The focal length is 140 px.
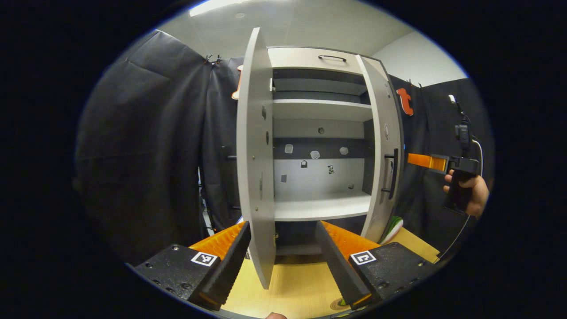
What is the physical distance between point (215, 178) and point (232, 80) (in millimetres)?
680

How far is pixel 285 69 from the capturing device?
426 millimetres

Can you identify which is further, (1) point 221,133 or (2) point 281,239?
(1) point 221,133

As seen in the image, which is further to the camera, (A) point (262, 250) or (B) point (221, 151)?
(B) point (221, 151)

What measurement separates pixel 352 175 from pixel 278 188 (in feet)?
1.332

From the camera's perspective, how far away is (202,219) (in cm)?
72.1

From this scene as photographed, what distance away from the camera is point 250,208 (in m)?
0.182

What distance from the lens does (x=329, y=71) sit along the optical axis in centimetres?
42.1

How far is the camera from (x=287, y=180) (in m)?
0.712

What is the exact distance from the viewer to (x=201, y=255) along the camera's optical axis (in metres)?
0.060

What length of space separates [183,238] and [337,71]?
3.464 feet

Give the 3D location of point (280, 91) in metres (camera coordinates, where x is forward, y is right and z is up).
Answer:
(0.680, -0.014, 0.425)

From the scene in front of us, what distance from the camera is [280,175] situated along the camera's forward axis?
2.332 feet

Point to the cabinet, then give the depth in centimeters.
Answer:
(321, 208), 51.7 centimeters

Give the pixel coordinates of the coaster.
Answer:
[339, 305]

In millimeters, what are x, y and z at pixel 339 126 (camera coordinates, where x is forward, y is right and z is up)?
(682, 298, 206)

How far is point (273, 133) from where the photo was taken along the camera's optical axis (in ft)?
2.281

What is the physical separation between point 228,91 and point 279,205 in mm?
763

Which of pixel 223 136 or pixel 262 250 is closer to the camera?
pixel 262 250
